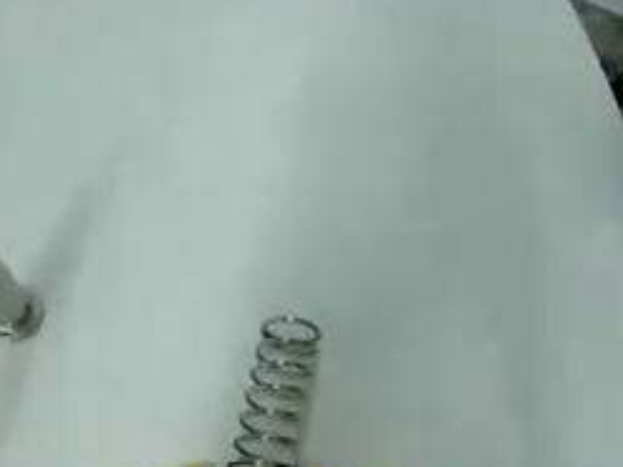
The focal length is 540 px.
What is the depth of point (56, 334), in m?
0.14
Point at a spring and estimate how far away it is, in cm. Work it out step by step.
Position in the image: (273, 420)
Edges: (242, 410), (304, 425)
Apparent size = sqrt((304 - 242)^2 + (425 - 410)^2) = 64 px
Physical size ≈ 1.6 cm
Depth = focal length * physical size / apparent size = 540 * 1.6 / 64 = 13.5 cm
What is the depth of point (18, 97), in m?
0.20
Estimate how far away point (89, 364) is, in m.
0.14
